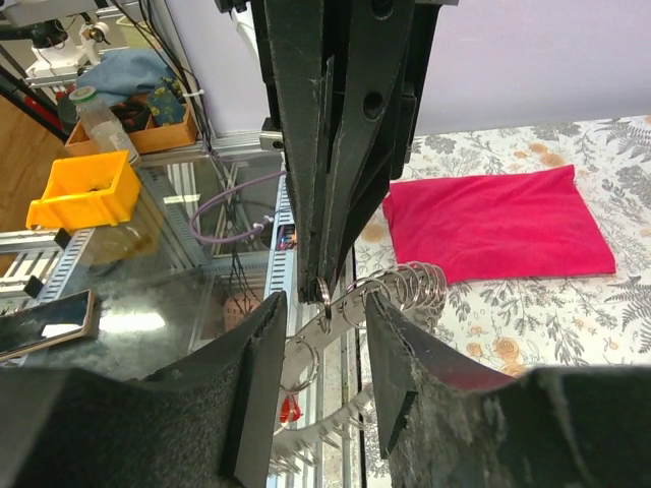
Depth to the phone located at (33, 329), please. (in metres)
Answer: 0.570 metres
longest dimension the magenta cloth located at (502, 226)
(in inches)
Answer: 11.6 inches
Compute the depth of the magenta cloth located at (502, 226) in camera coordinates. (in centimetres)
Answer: 58.9 centimetres
